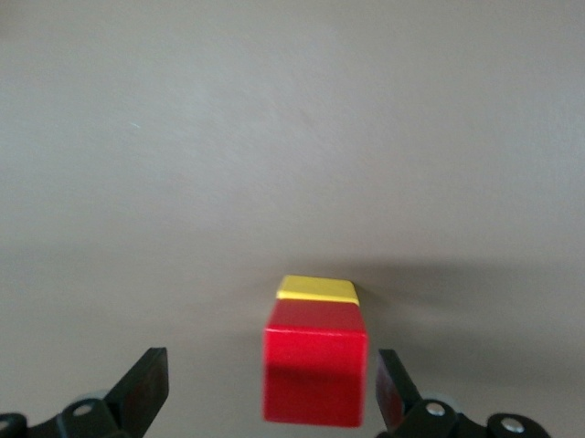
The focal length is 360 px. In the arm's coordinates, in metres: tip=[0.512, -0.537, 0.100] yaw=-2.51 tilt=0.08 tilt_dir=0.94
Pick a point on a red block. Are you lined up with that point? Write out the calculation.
Red block: pixel (315, 339)
Spot straight below the gripper: (276, 345)
Gap right in the image ≈ 0.020 m
Gap up in the image ≈ 0.003 m
Image right, in the arm's axes = (cos(yaw), sin(yaw)) = (cos(-2.51), sin(-2.51)) = (-0.807, -0.590)
Image up, in the arm's axes = (-sin(yaw), cos(yaw)) = (0.590, -0.807)
Move = gap right × image right + gap up × image up = 0.020 × (-0.807, -0.590) + 0.003 × (0.590, -0.807) = (-0.014, -0.014) m
Target = tip + move = (0.512, -0.537) + (-0.014, -0.014) = (0.498, -0.551) m
Length of the move = √((-0.014)² + (-0.014)²) = 0.01980 m
Lined up (within 0.02 m)? 0.01980 < 0.02, so yes
